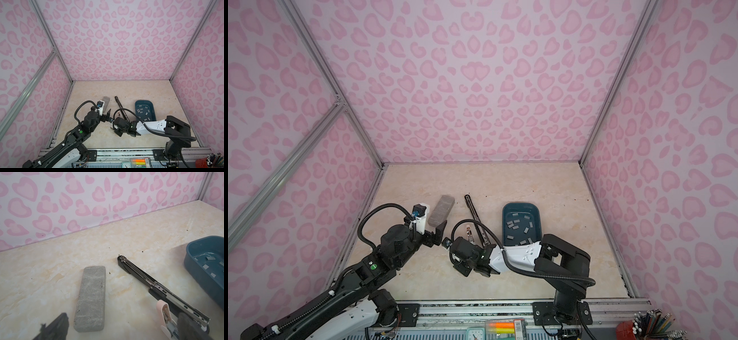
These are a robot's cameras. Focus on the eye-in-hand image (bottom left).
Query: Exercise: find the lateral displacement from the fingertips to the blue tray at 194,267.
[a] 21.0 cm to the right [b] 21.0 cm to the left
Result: [a]
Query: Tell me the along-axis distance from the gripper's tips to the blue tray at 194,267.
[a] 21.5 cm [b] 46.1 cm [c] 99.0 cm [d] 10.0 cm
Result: [a]
